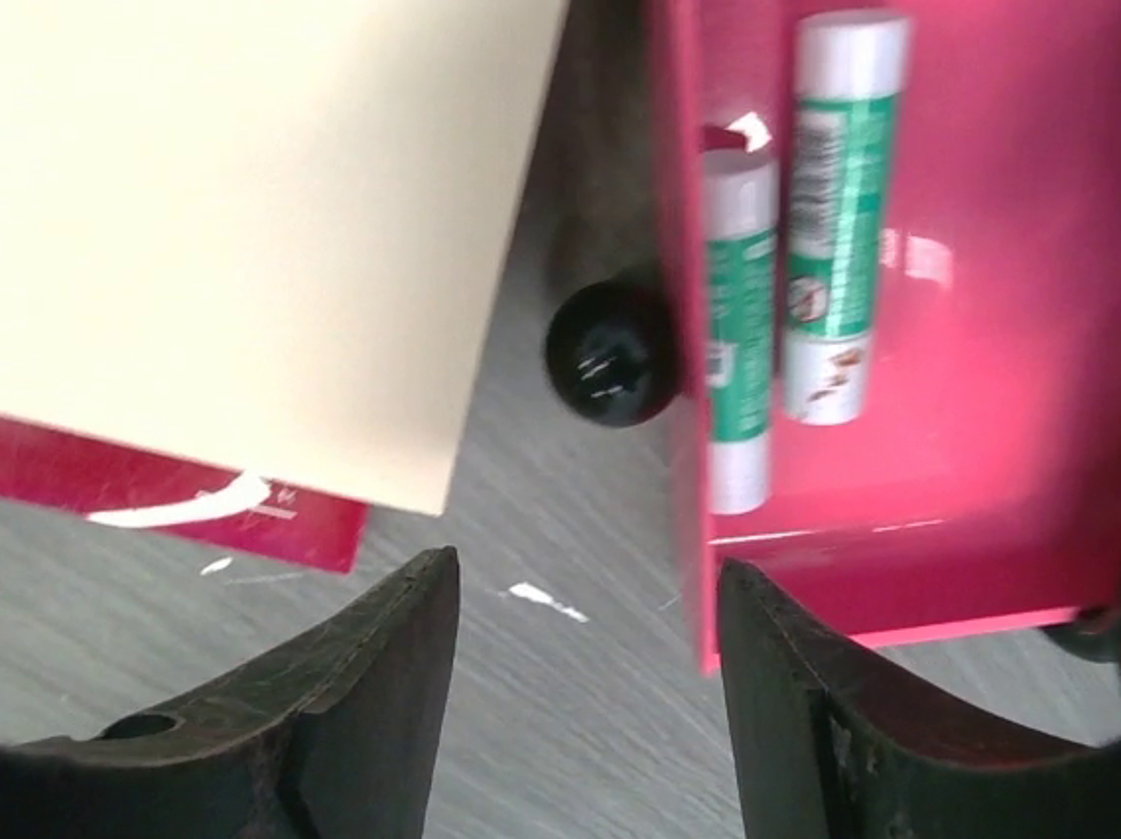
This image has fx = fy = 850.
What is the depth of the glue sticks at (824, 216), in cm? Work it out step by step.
Actual size ≈ 1.9 cm
Endpoints: (790, 213), (884, 223)
Size in pixels = √((884 − 790)² + (223 − 213)²) = 95 px
Depth = focal length × actual size ÷ size in pixels = 850 × 1.9 ÷ 95 = 17.0 cm
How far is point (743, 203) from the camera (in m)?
0.164
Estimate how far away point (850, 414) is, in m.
0.200
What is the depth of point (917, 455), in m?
0.225
